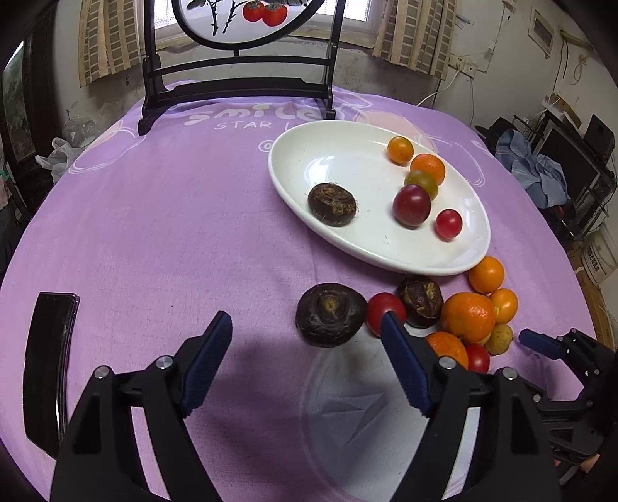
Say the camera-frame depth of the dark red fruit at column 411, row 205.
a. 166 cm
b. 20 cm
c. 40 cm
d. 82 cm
b.
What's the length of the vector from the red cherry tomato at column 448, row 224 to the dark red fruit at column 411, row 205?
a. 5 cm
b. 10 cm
a.
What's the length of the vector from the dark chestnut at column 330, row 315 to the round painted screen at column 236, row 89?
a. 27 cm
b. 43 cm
b.
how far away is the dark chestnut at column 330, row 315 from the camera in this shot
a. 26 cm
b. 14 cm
b.
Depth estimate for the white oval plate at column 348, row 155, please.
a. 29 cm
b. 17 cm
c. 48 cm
a.
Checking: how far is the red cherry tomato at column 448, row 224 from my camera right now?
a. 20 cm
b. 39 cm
a.
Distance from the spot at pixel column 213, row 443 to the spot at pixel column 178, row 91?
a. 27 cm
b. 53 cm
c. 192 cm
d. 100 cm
b.
